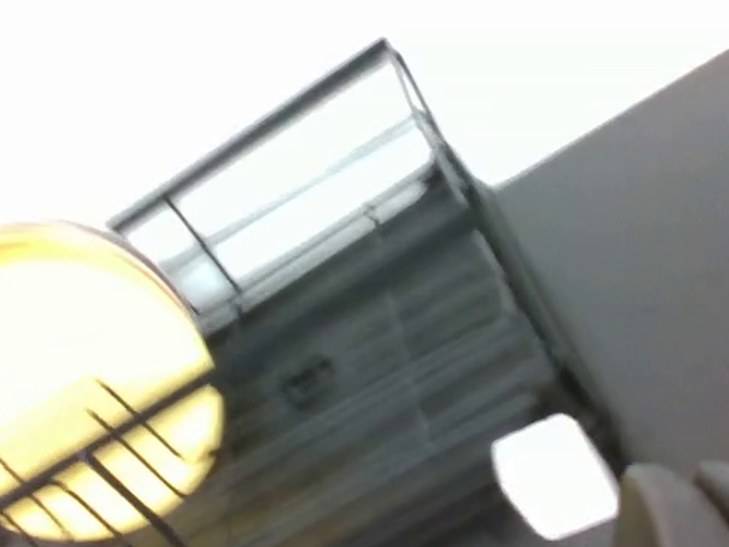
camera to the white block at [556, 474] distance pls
39.6 cm
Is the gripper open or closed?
It can't be told for sure, because only a small part of the gripper shows in the bottom right corner.
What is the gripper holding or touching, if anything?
Nothing can be clearly seen in its grip, though a bright white shape is right beside it and may or may not be touching it.
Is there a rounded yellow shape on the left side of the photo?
Yes, there is.
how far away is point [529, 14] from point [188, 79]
24.3 cm
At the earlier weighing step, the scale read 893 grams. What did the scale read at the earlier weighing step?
The scale read 893 grams.
